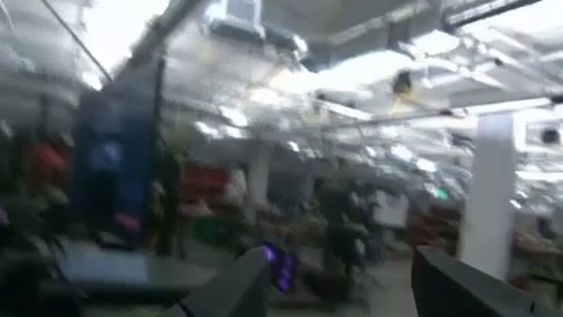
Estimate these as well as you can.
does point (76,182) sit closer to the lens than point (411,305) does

Yes

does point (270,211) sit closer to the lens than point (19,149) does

No

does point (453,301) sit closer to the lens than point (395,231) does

Yes

